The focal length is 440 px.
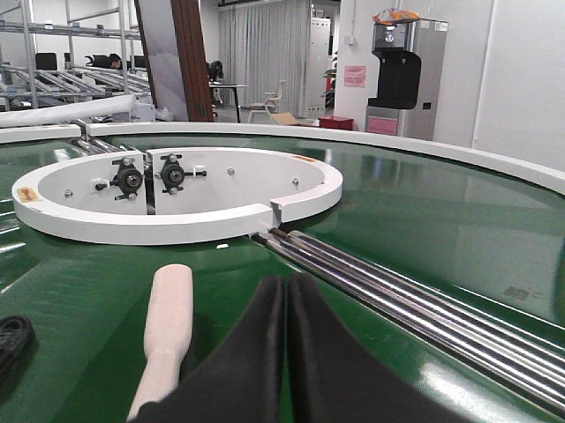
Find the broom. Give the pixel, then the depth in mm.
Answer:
[169,322], 356 mm

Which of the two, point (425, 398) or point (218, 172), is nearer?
point (425, 398)

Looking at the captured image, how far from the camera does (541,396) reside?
366mm

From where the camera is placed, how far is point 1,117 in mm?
1825

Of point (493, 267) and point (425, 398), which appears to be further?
point (493, 267)

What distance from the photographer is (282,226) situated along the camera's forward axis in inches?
28.86

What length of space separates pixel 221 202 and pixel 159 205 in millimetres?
161

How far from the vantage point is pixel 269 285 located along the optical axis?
0.394 feet

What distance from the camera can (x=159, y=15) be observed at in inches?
81.42

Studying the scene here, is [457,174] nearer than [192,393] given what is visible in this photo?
No

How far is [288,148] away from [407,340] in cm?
107.5

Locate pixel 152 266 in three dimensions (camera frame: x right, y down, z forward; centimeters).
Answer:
(-17.1, 9.1, 57.3)

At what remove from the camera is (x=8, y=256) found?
58.9 centimetres

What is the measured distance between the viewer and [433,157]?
137.3 cm

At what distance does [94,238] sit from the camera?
2.061 ft

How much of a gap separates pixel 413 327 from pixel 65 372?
33.4cm

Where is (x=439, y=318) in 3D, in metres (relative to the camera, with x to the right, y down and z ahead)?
(0.169, 0.132, 0.476)

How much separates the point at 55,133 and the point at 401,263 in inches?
49.82
